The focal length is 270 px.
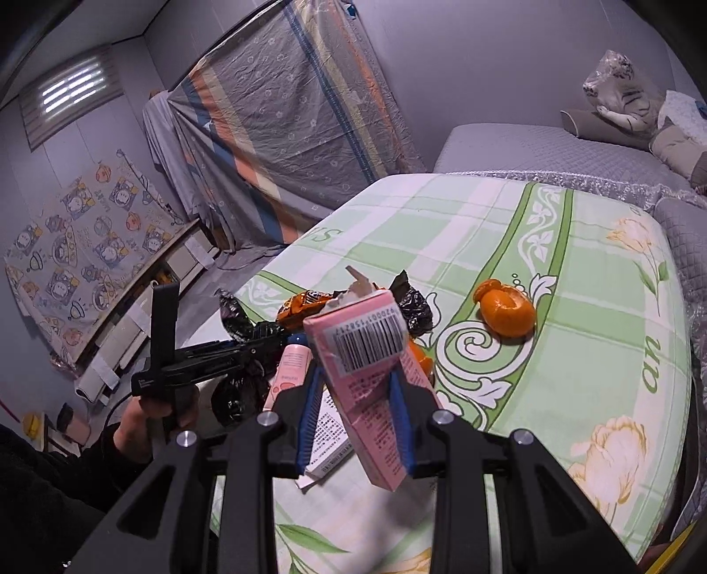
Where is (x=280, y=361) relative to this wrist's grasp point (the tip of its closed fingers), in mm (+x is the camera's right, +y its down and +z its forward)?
(-91, 38, 191)

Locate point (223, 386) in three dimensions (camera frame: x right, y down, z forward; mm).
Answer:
(-143, 93, 262)

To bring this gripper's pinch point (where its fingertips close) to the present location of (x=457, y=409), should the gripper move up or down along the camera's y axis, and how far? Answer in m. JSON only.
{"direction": "down", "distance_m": 0.060}

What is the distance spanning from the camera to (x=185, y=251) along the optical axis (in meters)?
2.215

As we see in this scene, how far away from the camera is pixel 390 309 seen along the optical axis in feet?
0.367

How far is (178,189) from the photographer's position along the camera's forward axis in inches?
80.89

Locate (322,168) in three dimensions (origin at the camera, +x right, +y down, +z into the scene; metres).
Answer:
(-0.189, -0.796, 1.484)

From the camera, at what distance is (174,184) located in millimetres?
2025

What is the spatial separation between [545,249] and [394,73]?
69.52 inches

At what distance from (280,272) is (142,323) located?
2.091 meters

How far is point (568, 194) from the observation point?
0.356m

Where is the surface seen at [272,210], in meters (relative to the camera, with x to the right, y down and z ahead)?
(-0.602, -0.664, 1.866)

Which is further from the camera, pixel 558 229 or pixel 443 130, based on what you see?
pixel 443 130

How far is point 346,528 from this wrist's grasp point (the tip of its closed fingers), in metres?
0.151

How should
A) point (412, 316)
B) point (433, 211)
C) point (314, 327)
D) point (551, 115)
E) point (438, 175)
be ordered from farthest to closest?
point (551, 115)
point (438, 175)
point (433, 211)
point (412, 316)
point (314, 327)

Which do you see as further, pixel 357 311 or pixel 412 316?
pixel 412 316

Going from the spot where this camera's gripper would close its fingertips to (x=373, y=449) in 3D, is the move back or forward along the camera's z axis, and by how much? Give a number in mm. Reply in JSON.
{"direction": "back", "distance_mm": 19}

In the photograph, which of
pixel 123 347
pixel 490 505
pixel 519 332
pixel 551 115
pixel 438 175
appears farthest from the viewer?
pixel 123 347

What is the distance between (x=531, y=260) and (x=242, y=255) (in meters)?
2.295

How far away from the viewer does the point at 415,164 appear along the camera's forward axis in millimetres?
1384

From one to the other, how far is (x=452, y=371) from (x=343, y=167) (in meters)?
1.471

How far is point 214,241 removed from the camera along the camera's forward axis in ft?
7.974

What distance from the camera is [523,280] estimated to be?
28.5cm

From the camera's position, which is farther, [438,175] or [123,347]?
[123,347]

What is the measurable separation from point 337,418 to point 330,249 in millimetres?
339

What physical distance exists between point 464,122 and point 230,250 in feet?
7.342

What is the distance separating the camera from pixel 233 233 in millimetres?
2226
